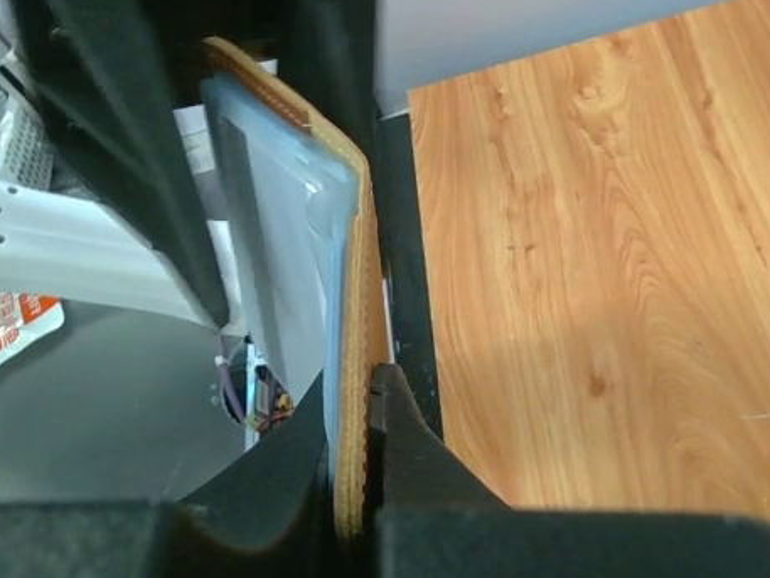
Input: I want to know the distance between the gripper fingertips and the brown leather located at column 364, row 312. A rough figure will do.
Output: I'd put it at 5 centimeters.
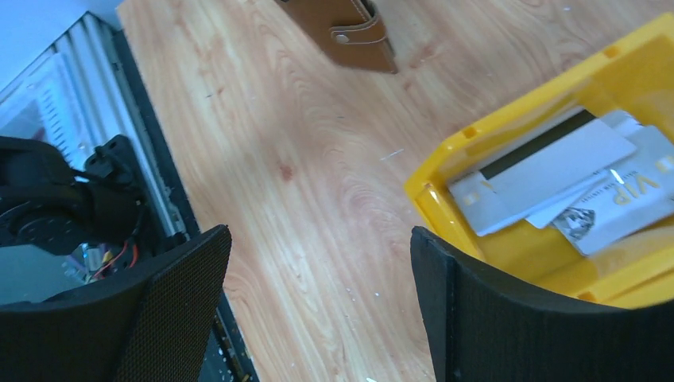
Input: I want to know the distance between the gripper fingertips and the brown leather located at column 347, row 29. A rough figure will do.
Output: I'd put it at 16 centimeters.
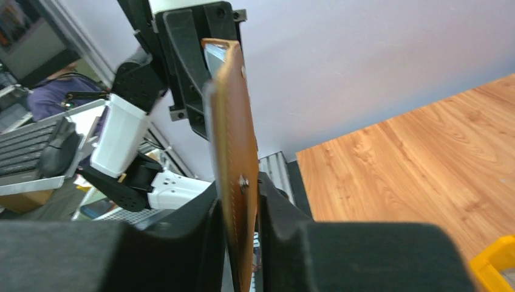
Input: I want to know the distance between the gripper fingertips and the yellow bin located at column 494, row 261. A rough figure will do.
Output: I'd put it at 42 centimeters.
